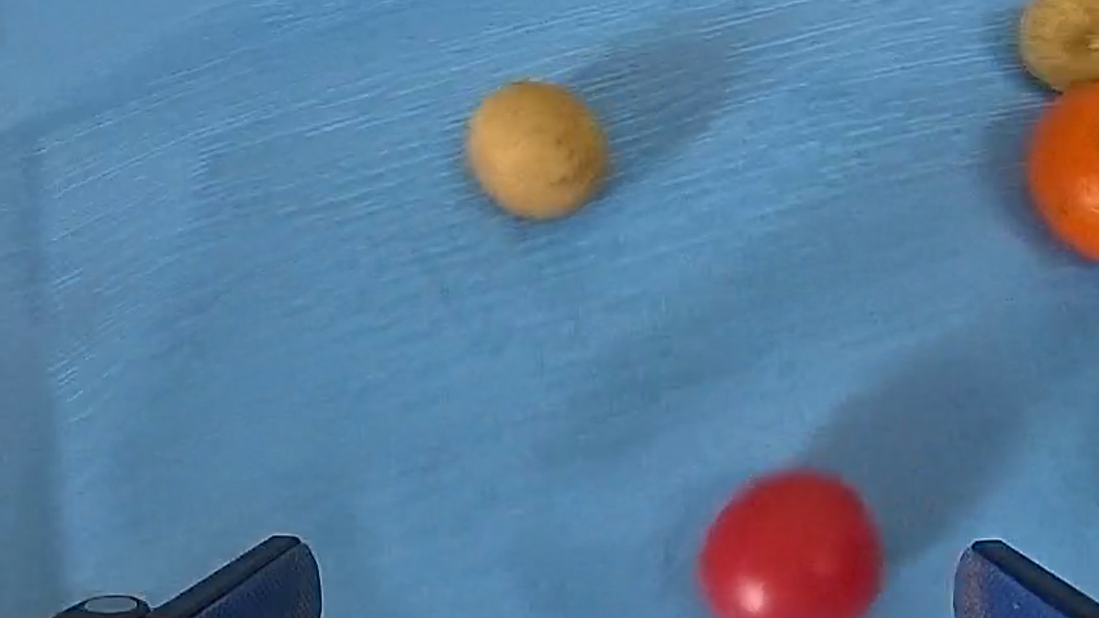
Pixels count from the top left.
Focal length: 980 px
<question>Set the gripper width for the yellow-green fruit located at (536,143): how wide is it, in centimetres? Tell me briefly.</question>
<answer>Close to 2.5 centimetres.</answer>
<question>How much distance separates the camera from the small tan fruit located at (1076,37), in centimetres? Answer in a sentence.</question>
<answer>Its depth is about 19.4 centimetres.</answer>
